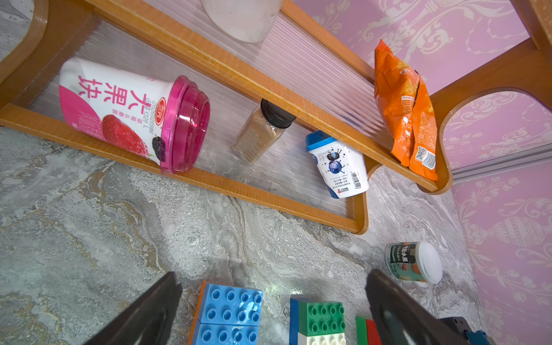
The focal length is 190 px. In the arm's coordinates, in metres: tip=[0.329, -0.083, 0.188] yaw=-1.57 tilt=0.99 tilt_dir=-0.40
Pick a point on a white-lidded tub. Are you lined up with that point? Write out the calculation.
White-lidded tub: pixel (415, 262)
Where the gripper would land if lowered vertically: (199, 268)
Gap right in the picture ≈ 0.365 m
Gap up in the picture ≈ 0.001 m
Picture right, in the arm's axes = (cos(yaw), sin(yaw)) = (cos(-1.57), sin(-1.57)) = (0.001, -1.000)
Picture up, in the arm's axes = (-sin(yaw), cos(yaw)) = (1.000, 0.001)
Move = gap right × picture right + gap up × picture up = 0.365 × (0.001, -1.000) + 0.001 × (1.000, 0.001) = (0.001, -0.365) m
Goal = tip + move = (0.329, -0.083) + (0.001, -0.365) = (0.330, -0.448) m
Distance to move = √(0.001² + (-0.365)²) = 0.365 m
Lined up (within 0.02 m)? 0.365 ≥ 0.02, so no
